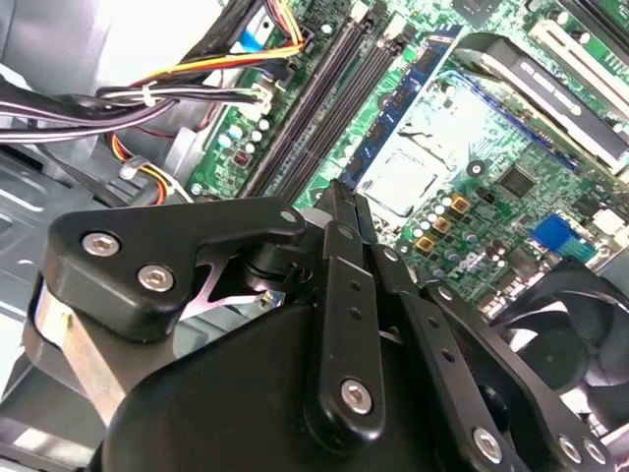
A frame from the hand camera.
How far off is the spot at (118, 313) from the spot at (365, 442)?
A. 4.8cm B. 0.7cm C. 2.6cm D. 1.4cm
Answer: A
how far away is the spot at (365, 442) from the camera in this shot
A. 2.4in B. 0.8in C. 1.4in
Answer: A
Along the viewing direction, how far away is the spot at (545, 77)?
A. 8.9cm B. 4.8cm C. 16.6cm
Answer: C
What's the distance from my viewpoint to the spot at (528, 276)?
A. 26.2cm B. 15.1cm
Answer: A
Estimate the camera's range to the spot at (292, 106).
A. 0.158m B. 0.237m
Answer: B
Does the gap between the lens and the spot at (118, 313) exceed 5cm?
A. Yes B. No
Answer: A
